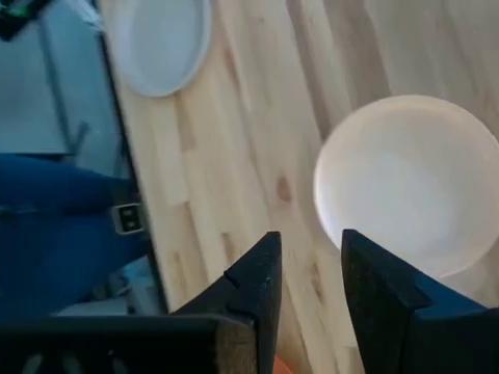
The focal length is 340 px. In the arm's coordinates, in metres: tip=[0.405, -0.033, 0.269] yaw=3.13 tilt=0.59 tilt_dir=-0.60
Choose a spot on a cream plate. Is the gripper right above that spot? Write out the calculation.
Cream plate: at (414, 187)
Going straight down, the gripper lands at: (421, 196)
Error right in the image ~ -0.006 m
Error up in the image ~ 0.010 m
Image right, in the arm's axes = (cos(yaw), sin(yaw)) = (cos(3.13), sin(3.13)) = (-1.000, 0.012)
Image up, in the arm's axes = (-sin(yaw), cos(yaw)) = (-0.012, -1.000)
Move = error right * image right + error up * image up = -0.006 * (-1.000, 0.012) + 0.010 * (-0.012, -1.000) = (0.006, -0.010) m
Target = tip + move = (0.405, -0.033) + (0.006, -0.010) = (0.411, -0.043) m
Length of the move = sqrt(0.006**2 + (-0.010)**2) = 0.012 m
Lined up (within 0.02 m)? 0.012 < 0.02, so yes
